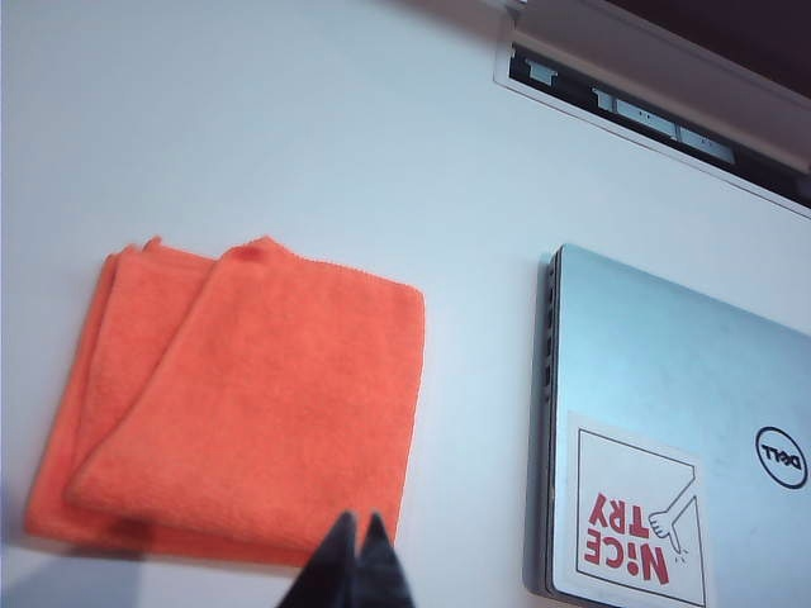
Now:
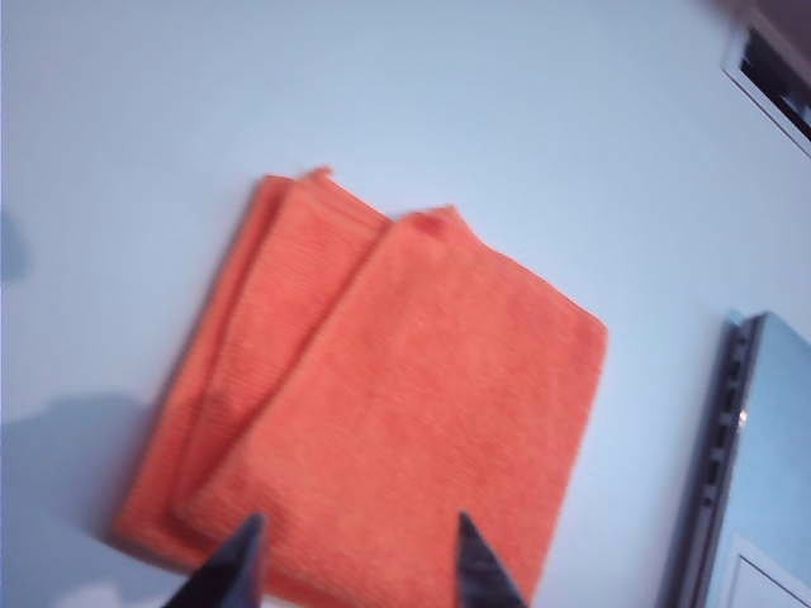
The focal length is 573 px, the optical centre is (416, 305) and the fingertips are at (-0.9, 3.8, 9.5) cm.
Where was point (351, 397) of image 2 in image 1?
[204, 391]
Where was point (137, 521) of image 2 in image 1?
[41, 517]
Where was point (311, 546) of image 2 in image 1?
[181, 499]
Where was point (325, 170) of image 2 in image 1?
[155, 239]
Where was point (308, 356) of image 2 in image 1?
[161, 371]
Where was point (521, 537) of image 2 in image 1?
[376, 459]
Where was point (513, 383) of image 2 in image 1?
[346, 350]
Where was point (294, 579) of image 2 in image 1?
[173, 526]
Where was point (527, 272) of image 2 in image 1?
[342, 268]
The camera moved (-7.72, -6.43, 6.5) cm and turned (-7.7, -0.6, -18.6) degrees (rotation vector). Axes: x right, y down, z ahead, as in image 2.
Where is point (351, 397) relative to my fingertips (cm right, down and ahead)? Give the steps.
Match in image 1: (204, 391)
Lens distortion: small
Corrected for the turn = (204, 391) rotated by (7.7, 0.6, 18.6) degrees = (207, 244)
Disparity in y = 244 − 397 = -153 px
Pixels from centre = 244 − 305 = -61 px
Depth = (focal length × move down − pixels from centre × move ahead) ÷ disparity = (573 × (-6.43) − (-61) × 6.5) ÷ (-153) = (-3684.39 − (-396.5)) ÷ (-153) = -3287.89 ÷ (-153) = 21.5 cm
Right of the camera = (x − centre x) × depth ÷ focal length = (351 − 416) × 21.5 ÷ 573 = -2.4 cm
Down from the camera = (y − centre y) × depth ÷ focal length = (397 − 305) × 21.5 ÷ 573 = 3.5 cm
From the fingertips = (right, down, depth) − fingertips = (-2.4, 3.5, 21.5) − (-0.9, 3.8, 9.5) = (-1.5, -0.3, 12.0) cm
Between the fingers? no
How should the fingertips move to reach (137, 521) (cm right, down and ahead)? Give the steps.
Match in image 1: (41, 517)
Lens distortion: small
Corrected for the turn = (41, 517) rotated by (7.7, 0.6, 18.6) degrees = (24, 310)
Disparity in y = 310 − 521 = -211 px
Pixels from centre = 310 − 305 = 5 px
Depth = (focal length × move down − pixels from centre × move ahead) ÷ disparity = (573 × (-6.43) − 5 × 6.5) ÷ (-211) = (-3684.39 − 32.5) ÷ (-211) = -3716.89 ÷ (-211) = 17.6 cm
Right of the camera = (x − centre x) × depth ÷ focal length = (137 − 416) × 17.6 ÷ 573 = -8.6 cm
Down from the camera = (y − centre y) × depth ÷ focal length = (521 − 305) × 17.6 ÷ 573 = 6.6 cm
From the fingertips = (right, down, depth) − fingertips = (-8.6, 6.6, 17.6) − (-0.9, 3.8, 9.5) = (-7.7, 2.8, 8.1) cm
Between the fingers? no
